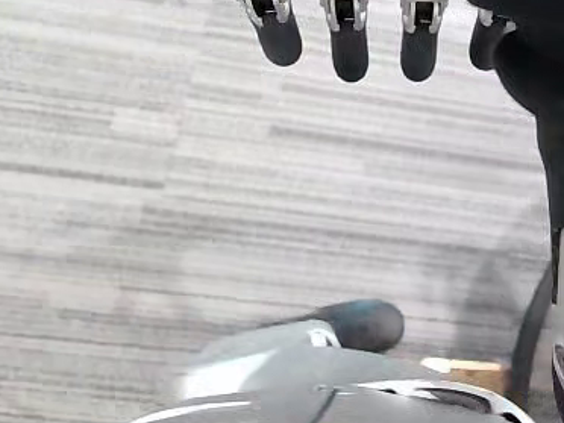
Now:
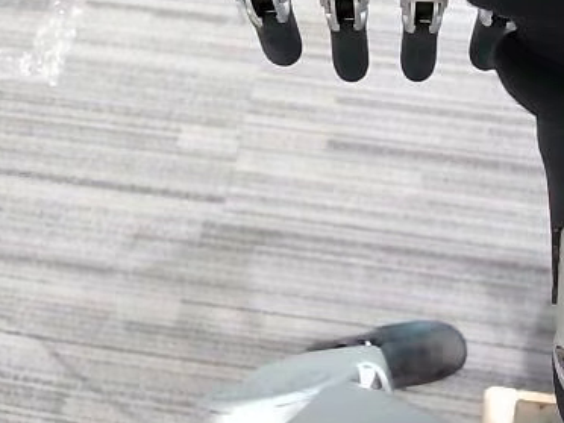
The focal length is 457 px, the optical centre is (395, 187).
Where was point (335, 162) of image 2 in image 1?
[279, 149]
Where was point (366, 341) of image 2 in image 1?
[309, 319]
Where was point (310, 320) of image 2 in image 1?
[252, 303]
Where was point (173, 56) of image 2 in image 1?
[105, 36]
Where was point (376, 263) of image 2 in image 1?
[320, 246]
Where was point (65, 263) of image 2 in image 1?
out of view
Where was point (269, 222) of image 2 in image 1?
[211, 207]
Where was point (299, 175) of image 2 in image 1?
[242, 161]
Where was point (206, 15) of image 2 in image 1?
out of view
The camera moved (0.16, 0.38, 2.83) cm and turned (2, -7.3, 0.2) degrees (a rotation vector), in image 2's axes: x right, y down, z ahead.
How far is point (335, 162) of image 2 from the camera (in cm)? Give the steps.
In image 1: (279, 149)
Lens distortion: small
Corrected for the turn = (279, 149) rotated by (-2, 7.3, -0.2) degrees = (339, 166)
Shift in x = 339 − 335 = 4 px, too small to triangulate
Depth ≈ 61.4 cm
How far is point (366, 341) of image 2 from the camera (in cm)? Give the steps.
In image 1: (309, 319)
Lens distortion: small
Corrected for the turn = (309, 319) rotated by (-2, 7.3, -0.2) degrees = (368, 334)
Shift in y = 334 − 341 = -7 px, too small to triangulate
Depth ≈ 53.3 cm
